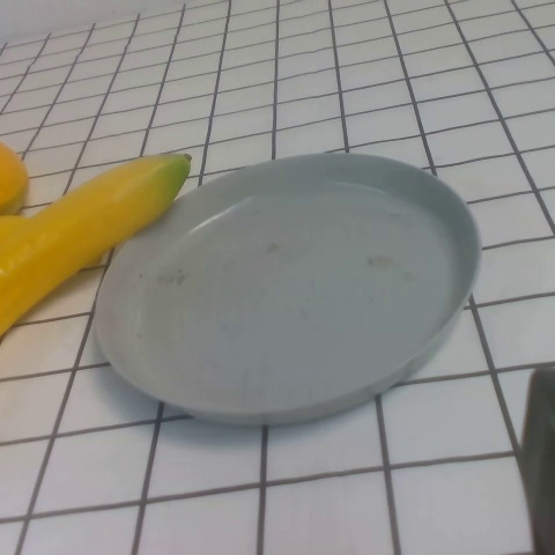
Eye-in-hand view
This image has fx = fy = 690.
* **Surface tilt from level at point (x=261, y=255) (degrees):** 0 deg
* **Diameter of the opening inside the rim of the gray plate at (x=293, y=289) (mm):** 176 mm
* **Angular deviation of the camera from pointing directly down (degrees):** 51 deg
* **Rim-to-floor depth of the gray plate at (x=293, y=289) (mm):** 14 mm
